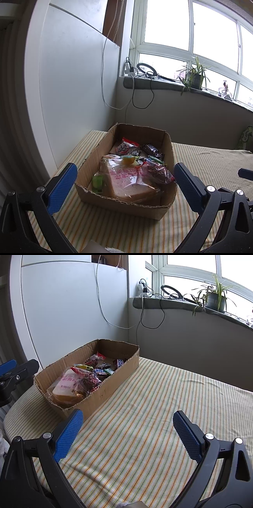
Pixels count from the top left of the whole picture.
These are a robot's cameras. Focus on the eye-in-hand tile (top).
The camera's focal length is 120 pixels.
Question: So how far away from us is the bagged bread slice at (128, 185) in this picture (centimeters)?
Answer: 19 centimeters.

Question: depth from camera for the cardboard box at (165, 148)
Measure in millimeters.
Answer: 329 millimeters.

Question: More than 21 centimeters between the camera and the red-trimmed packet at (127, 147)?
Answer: Yes.

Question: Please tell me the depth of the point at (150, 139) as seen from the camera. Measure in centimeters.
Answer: 37 centimeters.

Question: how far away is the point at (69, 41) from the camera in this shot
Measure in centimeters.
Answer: 21 centimeters.

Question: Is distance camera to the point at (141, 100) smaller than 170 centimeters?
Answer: Yes.

